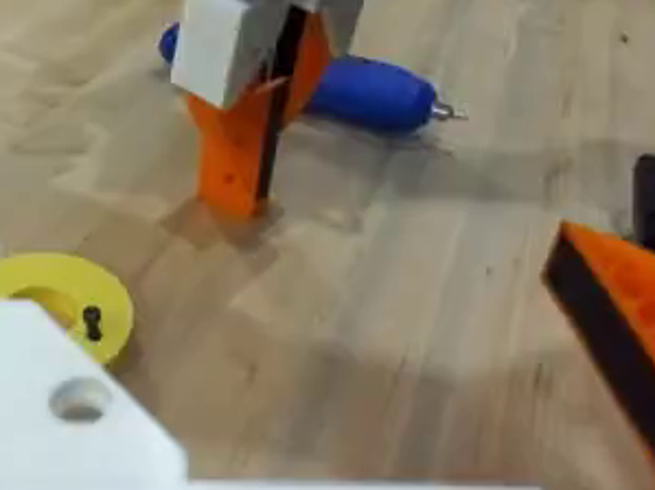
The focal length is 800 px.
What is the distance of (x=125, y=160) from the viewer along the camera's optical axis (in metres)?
0.492

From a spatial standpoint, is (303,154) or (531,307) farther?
(303,154)

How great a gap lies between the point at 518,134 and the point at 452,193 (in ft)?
0.367

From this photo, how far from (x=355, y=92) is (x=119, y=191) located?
7.21 inches

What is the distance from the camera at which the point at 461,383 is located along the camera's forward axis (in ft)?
1.312

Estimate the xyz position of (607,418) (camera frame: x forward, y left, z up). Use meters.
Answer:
(0.401, -0.126, -0.079)

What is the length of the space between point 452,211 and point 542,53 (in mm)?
296

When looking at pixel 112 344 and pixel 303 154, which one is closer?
pixel 112 344

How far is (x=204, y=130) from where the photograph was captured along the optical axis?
0.446 m

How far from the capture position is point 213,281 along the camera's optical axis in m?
0.420

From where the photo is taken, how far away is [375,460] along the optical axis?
35.3 centimetres

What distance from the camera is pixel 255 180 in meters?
0.453

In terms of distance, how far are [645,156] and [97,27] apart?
0.424m

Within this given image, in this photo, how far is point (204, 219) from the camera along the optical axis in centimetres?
46.1

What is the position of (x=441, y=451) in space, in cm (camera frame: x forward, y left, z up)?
(36.5, -4.7, -8.9)

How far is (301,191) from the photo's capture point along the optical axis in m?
0.503

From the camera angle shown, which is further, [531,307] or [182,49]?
[531,307]

